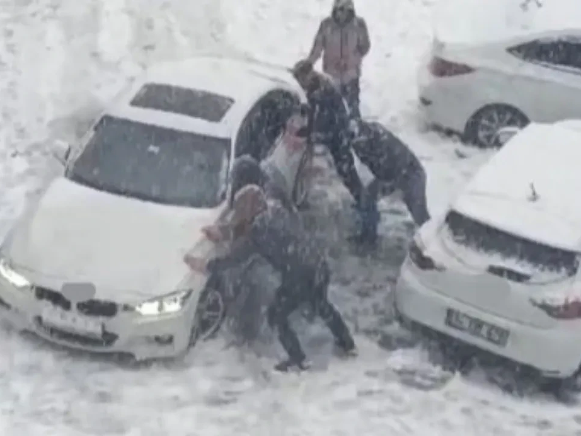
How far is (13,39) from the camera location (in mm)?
16468

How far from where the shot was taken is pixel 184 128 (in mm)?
11614

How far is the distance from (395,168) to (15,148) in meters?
4.15

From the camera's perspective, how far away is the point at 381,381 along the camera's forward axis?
1087 centimetres

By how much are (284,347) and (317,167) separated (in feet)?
11.4

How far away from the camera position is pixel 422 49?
16890 mm

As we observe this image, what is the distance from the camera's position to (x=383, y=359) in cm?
1113

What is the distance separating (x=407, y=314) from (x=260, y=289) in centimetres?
124

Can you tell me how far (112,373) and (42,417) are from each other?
2.38 feet

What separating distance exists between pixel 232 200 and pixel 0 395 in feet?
7.87

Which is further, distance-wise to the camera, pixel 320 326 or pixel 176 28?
pixel 176 28

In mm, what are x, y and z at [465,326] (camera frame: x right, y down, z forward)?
(1338, 825, 10639)

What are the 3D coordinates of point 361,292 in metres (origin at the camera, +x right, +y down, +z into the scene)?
(0.61, 0.65, 12.04)

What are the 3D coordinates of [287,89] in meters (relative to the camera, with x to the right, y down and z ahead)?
(-0.03, -1.17, 12.71)

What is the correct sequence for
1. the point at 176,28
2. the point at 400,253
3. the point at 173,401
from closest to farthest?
the point at 173,401, the point at 400,253, the point at 176,28

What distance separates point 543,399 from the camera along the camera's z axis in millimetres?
10913

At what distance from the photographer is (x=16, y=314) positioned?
10583 millimetres

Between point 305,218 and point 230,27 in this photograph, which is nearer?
point 305,218

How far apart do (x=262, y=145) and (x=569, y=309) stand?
3.21 meters

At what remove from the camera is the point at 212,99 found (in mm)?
11971

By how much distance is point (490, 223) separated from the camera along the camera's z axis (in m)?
10.6

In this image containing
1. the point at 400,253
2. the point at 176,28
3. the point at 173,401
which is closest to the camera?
the point at 173,401

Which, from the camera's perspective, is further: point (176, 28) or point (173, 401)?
point (176, 28)
